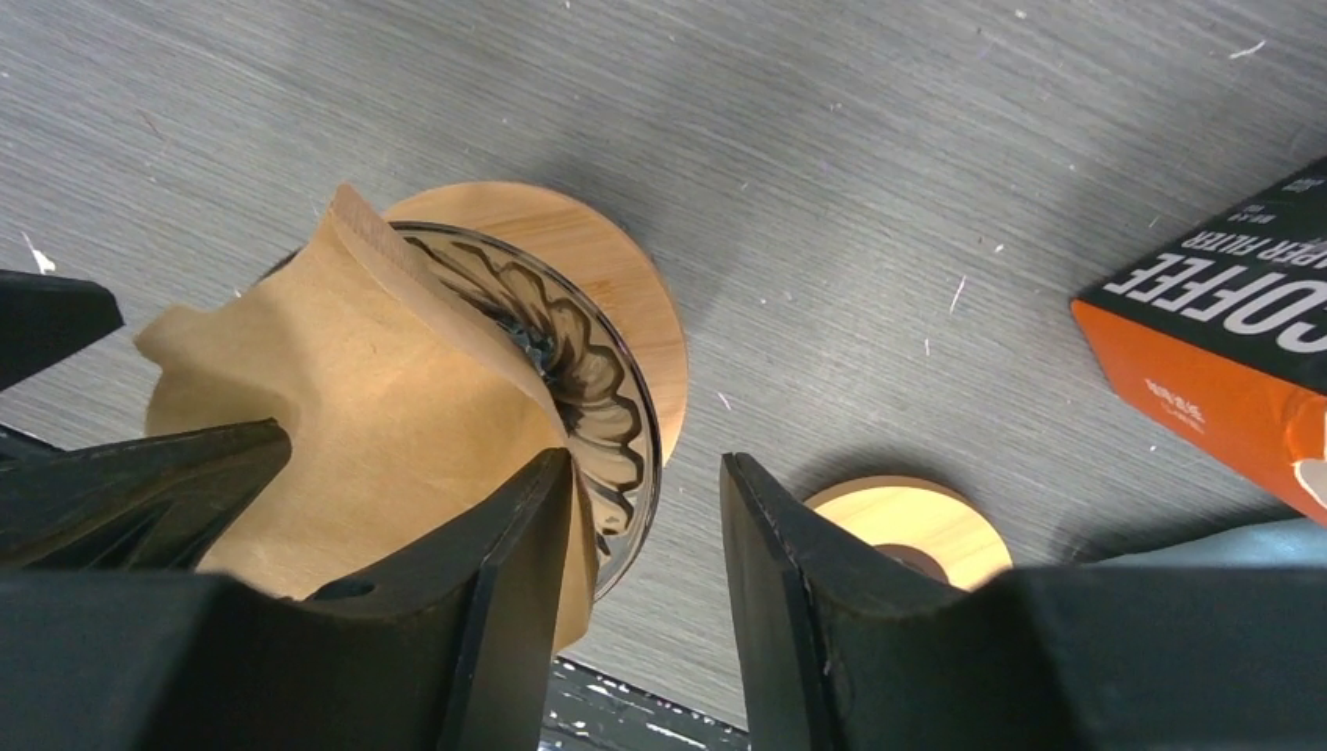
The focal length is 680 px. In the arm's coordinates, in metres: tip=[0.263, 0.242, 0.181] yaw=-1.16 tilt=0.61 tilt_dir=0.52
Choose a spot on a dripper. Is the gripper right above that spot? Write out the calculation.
Dripper: at (587, 368)
Going straight down, the gripper lands at: (646, 446)
Offset right in the picture ≈ -0.014 m
Offset up in the picture ≈ 0.019 m
Picture right, in the arm's axes = (cos(yaw), sin(yaw)) = (cos(-1.16), sin(-1.16)) = (0.399, -0.917)
Picture up, in the arm's axes = (-sin(yaw), cos(yaw)) = (0.917, 0.399)
Move = offset right · picture right + offset up · picture up = -0.014 · (0.399, -0.917) + 0.019 · (0.917, 0.399) = (0.012, 0.020) m
Target = tip + move = (0.263, 0.242) + (0.012, 0.020) = (0.275, 0.262) m
Length of the move = √(0.012² + 0.020²) = 0.023 m
Lined up (within 0.02 m)? 0.023 ≥ 0.02, so no
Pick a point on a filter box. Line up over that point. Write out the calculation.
Filter box: at (1237, 344)
Going straight down, the gripper lands at: (646, 446)
Offset right in the picture ≈ 0.178 m
Offset up in the picture ≈ 0.014 m
Picture right, in the arm's axes = (cos(yaw), sin(yaw)) = (cos(-1.16), sin(-1.16)) = (0.399, -0.917)
Picture up, in the arm's axes = (-sin(yaw), cos(yaw)) = (0.917, 0.399)
Move = offset right · picture right + offset up · picture up = 0.178 · (0.399, -0.917) + 0.014 · (0.917, 0.399) = (0.084, -0.158) m
Target = tip + move = (0.263, 0.242) + (0.084, -0.158) = (0.347, 0.084) m
Length of the move = √(0.084² + (-0.158)²) = 0.179 m
Lined up before the move (within 0.02 m)? 0.179 ≥ 0.02, so no
